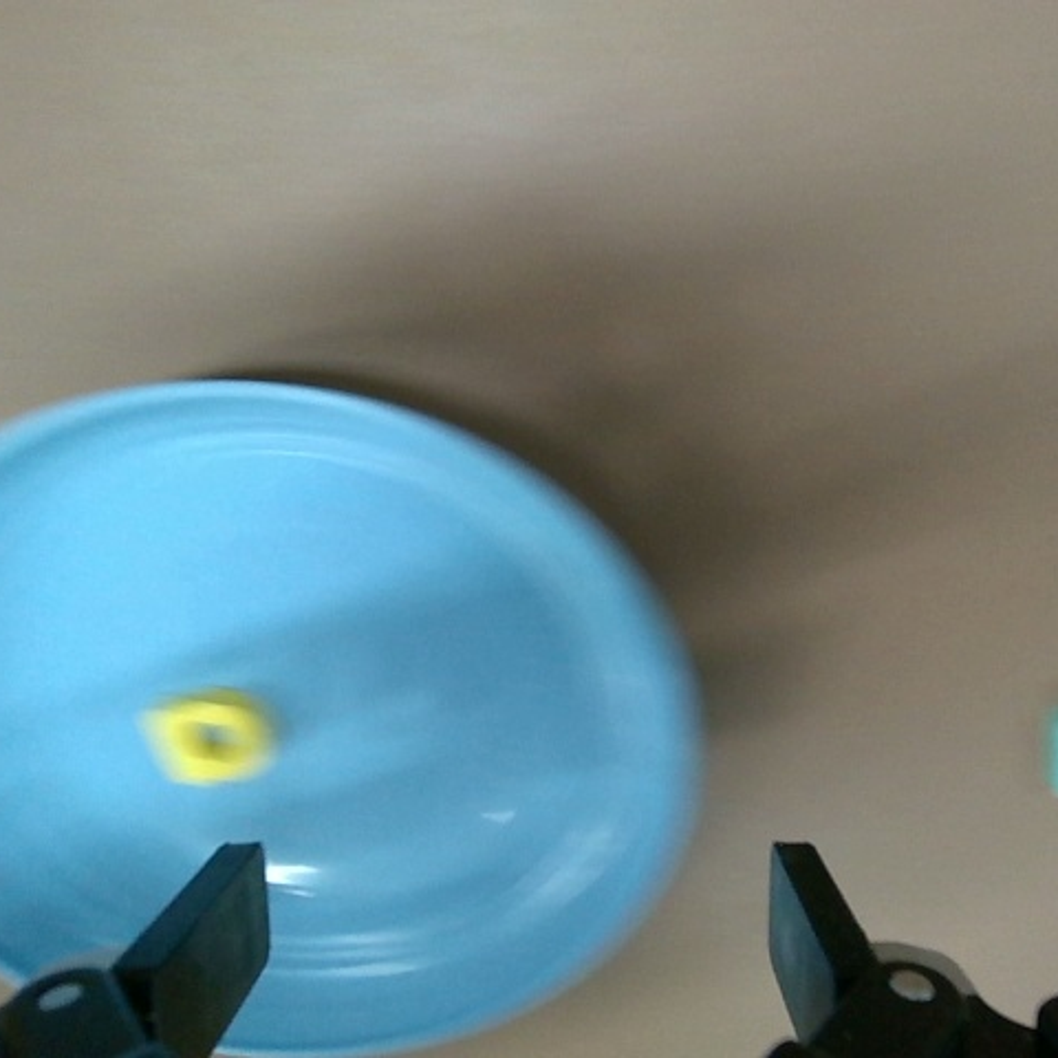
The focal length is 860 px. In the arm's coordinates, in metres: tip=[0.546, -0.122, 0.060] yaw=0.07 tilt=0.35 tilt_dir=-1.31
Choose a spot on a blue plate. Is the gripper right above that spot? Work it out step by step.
Blue plate: at (463, 673)
Spot straight below the gripper: (517, 688)
Error right in the picture ≈ -0.014 m
Error up in the picture ≈ 0.005 m
Picture right, in the arm's axes = (cos(yaw), sin(yaw)) = (cos(0.07), sin(0.07)) = (0.998, 0.070)
Picture up, in the arm's axes = (-sin(yaw), cos(yaw)) = (-0.070, 0.998)
Move = error right × picture right + error up × picture up = -0.014 × (0.998, 0.070) + 0.005 × (-0.070, 0.998) = (-0.014, 0.004) m
Target = tip + move = (0.546, -0.122) + (-0.014, 0.004) = (0.532, -0.118) m
Length of the move = √((-0.014)² + 0.004²) = 0.015 m
Lined up (within 0.02 m)? 0.015 < 0.02, so yes
